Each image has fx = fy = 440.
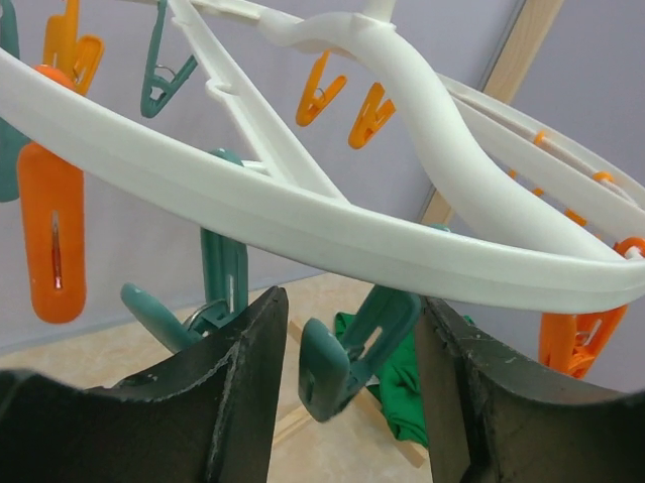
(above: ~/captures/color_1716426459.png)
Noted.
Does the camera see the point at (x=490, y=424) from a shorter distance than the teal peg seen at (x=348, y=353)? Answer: yes
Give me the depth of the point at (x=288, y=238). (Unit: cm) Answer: 8.8 centimetres
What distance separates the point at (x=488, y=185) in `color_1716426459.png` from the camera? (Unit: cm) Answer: 13.6 centimetres
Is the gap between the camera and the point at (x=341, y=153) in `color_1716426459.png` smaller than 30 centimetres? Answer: no
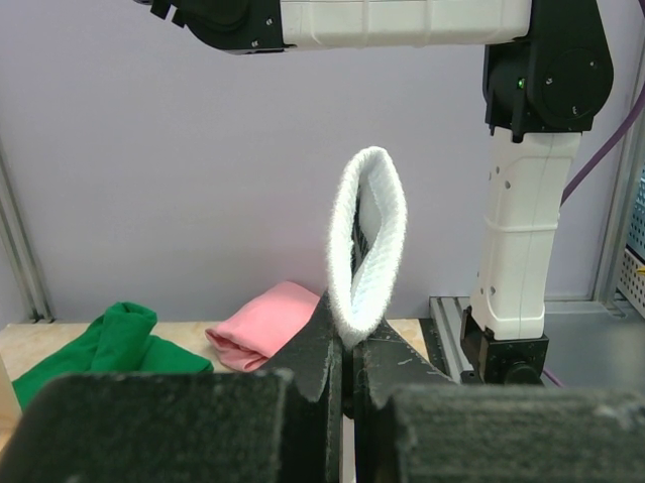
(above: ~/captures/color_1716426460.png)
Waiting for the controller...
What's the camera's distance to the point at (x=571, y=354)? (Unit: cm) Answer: 60.7 centimetres
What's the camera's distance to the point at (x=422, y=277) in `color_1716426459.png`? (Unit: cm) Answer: 9.0 centimetres
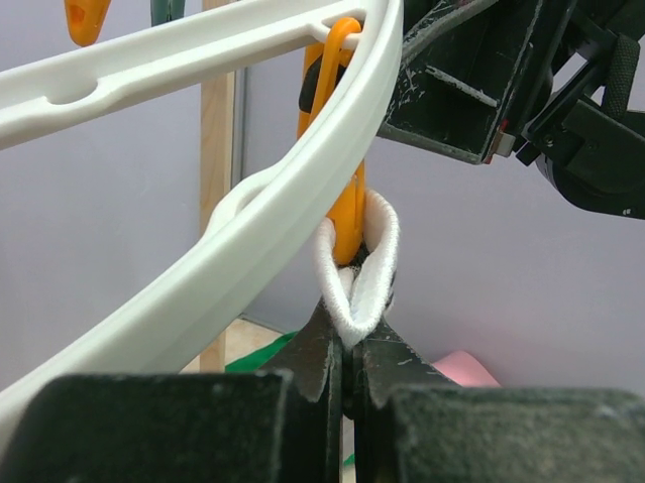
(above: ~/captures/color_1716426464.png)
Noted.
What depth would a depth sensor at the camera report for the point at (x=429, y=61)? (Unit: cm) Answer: 13.7 centimetres
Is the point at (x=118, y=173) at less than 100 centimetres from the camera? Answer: yes
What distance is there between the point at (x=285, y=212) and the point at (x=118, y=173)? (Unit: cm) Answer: 60.7 centimetres
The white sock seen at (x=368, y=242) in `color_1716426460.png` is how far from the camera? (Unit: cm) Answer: 12.7 centimetres
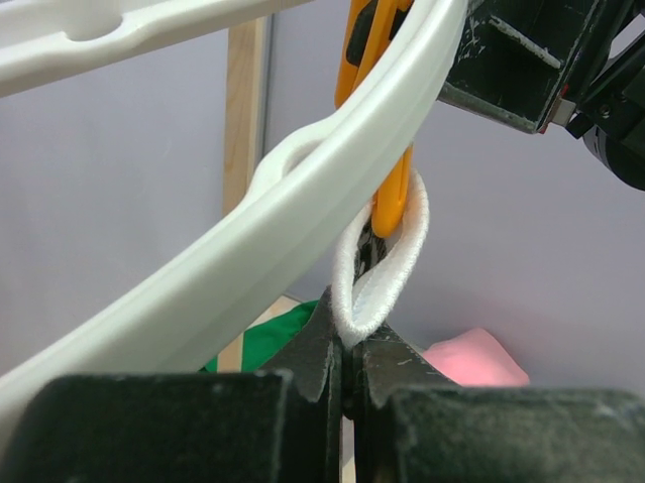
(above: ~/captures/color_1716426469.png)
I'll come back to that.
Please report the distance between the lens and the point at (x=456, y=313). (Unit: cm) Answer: 73.4 centimetres
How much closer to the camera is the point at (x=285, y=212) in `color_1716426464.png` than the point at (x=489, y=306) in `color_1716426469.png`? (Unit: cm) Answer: 61.9 centimetres
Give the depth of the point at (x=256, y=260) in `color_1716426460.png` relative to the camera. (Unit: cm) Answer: 78.8 centimetres
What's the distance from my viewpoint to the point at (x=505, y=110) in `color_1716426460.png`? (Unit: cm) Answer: 35.6 centimetres
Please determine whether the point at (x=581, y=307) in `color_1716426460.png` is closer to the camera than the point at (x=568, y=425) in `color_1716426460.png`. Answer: no
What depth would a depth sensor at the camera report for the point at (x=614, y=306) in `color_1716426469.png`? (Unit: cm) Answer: 60.8 centimetres
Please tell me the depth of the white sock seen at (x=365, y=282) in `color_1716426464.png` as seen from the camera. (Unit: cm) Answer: 11.1 centimetres
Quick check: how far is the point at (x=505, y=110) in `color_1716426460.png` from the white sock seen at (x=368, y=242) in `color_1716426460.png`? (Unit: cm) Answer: 29.1 centimetres
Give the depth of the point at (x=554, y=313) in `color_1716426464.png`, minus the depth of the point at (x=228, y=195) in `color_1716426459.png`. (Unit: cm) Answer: 55.9 centimetres
